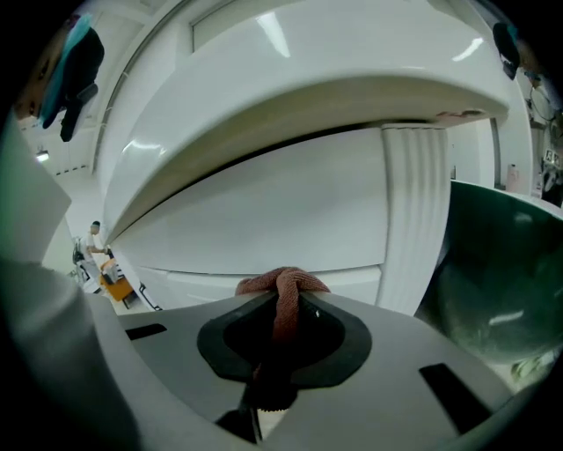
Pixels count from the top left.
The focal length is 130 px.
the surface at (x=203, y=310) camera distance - 0.061m
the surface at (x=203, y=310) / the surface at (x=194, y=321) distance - 0.011m
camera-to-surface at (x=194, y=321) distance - 0.050m
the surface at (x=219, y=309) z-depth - 0.063m
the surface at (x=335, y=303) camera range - 0.073m
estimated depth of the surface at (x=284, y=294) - 0.091m
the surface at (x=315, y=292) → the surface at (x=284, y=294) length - 0.023m
